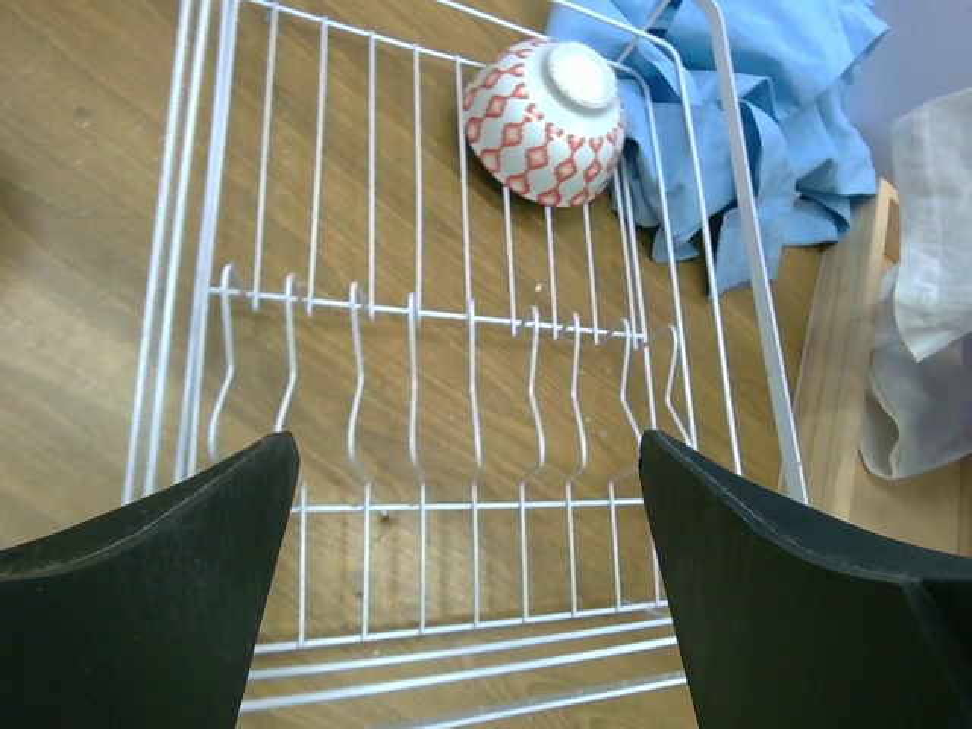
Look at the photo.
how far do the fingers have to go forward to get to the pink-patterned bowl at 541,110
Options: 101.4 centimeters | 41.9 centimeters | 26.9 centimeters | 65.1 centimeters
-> 26.9 centimeters
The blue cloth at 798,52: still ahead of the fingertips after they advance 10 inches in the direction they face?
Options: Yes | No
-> Yes
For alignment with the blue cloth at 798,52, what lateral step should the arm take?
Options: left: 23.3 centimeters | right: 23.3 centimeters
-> right: 23.3 centimeters
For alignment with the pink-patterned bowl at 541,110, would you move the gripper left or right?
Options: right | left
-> right
